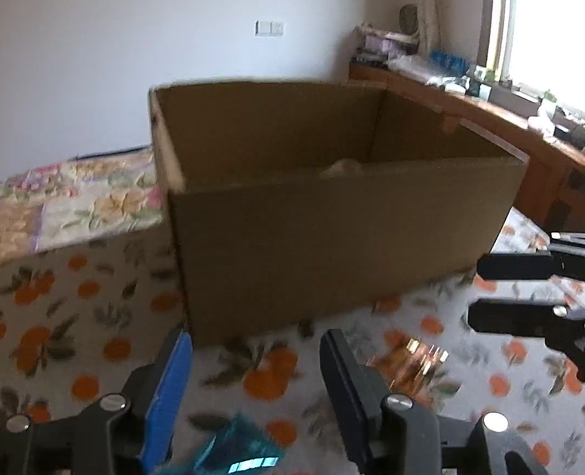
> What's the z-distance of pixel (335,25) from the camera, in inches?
73.4 inches
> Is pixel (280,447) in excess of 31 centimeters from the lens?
no
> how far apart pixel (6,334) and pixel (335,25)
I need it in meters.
2.283 meters
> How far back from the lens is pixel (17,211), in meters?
0.678 meters
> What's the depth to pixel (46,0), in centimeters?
103.2 centimeters
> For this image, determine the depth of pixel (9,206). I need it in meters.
0.681 meters
